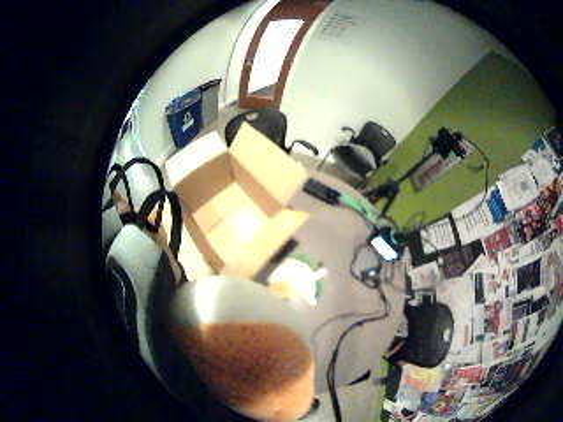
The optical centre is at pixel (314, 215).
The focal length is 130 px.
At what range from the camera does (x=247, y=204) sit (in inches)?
16.71

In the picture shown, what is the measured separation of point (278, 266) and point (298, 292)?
103mm

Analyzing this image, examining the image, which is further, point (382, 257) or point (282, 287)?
point (382, 257)

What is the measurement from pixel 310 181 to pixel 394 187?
40.9 centimetres

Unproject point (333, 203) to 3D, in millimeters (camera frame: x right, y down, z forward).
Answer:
(75, -52, 549)

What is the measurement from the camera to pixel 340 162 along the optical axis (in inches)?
52.03

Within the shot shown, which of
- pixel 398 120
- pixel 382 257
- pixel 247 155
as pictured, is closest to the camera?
pixel 247 155

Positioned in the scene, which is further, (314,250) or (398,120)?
(398,120)

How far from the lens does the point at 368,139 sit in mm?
1353

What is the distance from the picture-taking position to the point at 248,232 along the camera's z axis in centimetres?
38.2

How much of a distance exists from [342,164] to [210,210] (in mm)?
1242

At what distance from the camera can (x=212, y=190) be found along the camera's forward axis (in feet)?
1.265

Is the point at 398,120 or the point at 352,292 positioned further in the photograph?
the point at 398,120

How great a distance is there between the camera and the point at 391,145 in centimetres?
121.9

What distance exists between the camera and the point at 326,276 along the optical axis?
1.396ft

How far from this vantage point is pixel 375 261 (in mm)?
503

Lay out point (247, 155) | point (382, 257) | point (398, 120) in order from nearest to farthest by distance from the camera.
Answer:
point (247, 155) → point (382, 257) → point (398, 120)

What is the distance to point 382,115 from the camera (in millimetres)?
1229

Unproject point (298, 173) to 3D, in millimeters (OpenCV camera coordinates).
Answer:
(-42, -104, 316)

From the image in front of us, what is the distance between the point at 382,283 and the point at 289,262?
38.7 cm

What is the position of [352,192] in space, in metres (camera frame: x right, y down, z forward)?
(0.180, -0.111, 0.623)

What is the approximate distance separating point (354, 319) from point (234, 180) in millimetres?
671

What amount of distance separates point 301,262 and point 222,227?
0.277m
